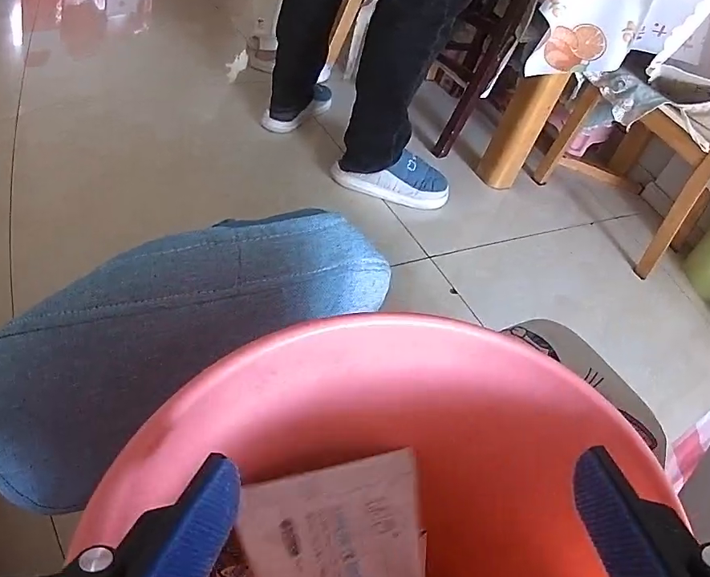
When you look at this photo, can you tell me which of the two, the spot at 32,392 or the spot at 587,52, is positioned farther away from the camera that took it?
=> The spot at 587,52.
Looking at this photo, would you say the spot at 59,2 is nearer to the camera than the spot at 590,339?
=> No.
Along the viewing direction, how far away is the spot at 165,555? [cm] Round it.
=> 7 cm.
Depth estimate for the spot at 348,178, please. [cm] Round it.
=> 108 cm.
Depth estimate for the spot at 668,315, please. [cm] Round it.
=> 114 cm.
